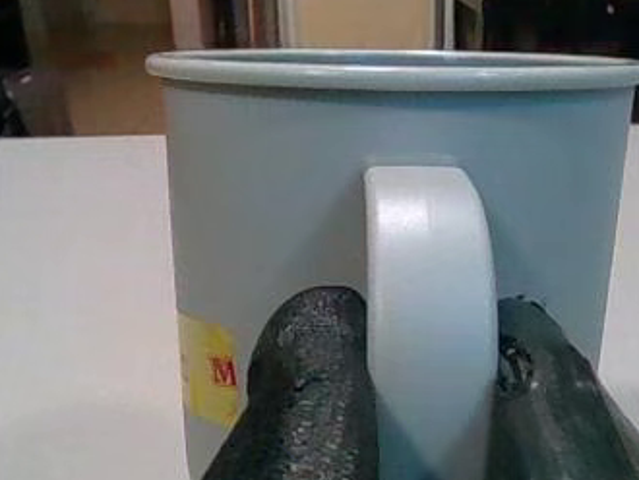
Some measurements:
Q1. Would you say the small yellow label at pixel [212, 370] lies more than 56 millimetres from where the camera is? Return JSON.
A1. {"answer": true}

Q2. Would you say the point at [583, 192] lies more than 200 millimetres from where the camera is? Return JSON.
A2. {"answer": false}

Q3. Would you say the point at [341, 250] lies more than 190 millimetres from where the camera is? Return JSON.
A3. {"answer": false}

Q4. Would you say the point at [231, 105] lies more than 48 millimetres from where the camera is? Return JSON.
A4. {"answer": true}

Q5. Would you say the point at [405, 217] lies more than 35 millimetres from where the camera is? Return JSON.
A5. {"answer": true}

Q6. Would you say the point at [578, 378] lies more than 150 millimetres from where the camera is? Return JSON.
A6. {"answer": false}

